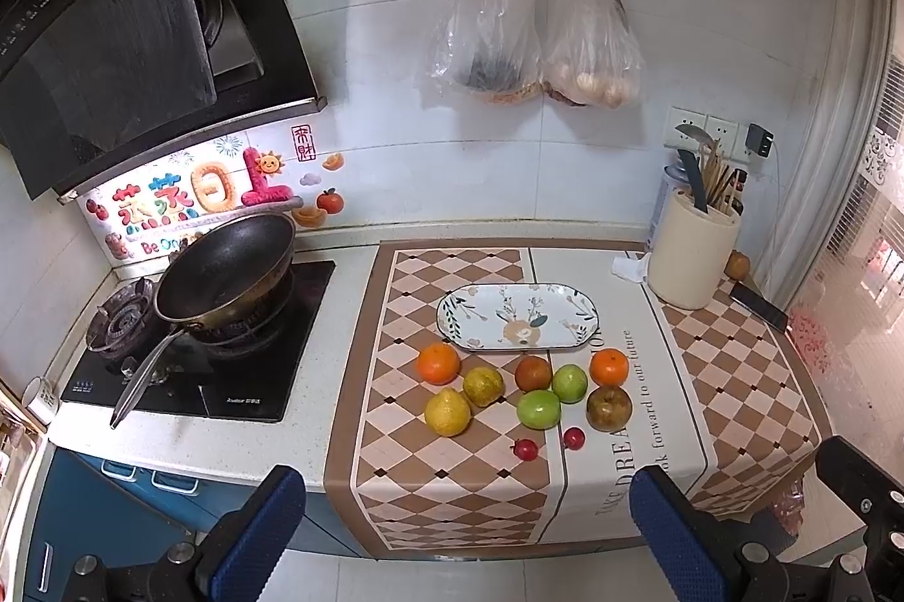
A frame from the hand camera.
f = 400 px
Range to the empty oval floral plate?
a. 17.2 inches b. 27.0 inches

b

Hey, which is nearer the camera, the black wok or the brown apple?
a. the black wok b. the brown apple

b

Could you tell me the width of the yellow pear?
a. 2.5 inches b. 1.3 inches

a

Order the phone and the yellow pear by distance to the camera: which is closest?
a. the yellow pear b. the phone

a

Give me the depth of the cream utensil holder.
a. 17.3 inches b. 24.5 inches

b

